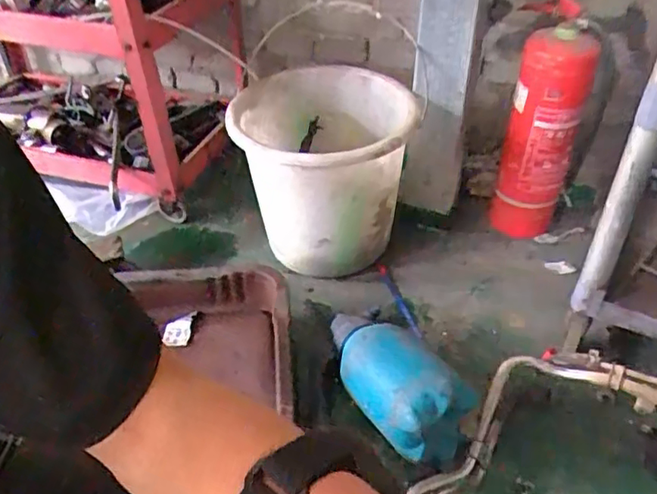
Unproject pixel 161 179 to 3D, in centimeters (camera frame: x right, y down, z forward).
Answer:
(-33.1, -13.4, 115.3)

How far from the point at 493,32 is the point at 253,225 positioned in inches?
26.36

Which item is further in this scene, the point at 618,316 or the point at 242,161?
the point at 242,161

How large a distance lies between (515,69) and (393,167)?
35.6 centimetres

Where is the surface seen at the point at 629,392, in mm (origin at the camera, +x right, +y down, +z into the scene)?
(416, 201, 803)

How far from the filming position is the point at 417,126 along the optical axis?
1.01 meters

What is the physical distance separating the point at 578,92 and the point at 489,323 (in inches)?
16.71

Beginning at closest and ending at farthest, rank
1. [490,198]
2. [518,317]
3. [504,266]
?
1. [518,317]
2. [504,266]
3. [490,198]

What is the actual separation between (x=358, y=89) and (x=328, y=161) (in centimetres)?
24.9

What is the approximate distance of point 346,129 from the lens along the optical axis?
1.13m

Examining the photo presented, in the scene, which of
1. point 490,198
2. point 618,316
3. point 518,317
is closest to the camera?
point 618,316

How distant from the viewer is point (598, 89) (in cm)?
100.9

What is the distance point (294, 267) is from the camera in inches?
44.16

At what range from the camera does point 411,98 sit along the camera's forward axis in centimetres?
100.5

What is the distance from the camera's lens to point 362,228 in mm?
1030

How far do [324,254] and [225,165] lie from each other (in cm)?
43.0

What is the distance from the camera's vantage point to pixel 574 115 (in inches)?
41.26

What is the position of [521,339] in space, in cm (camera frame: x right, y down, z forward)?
(33.6, 16.2, 101.3)

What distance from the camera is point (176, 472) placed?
258 mm

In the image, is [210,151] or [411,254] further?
[210,151]

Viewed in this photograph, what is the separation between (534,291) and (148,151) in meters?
0.77

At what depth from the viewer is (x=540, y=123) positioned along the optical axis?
1000 millimetres

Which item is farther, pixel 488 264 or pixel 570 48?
pixel 488 264
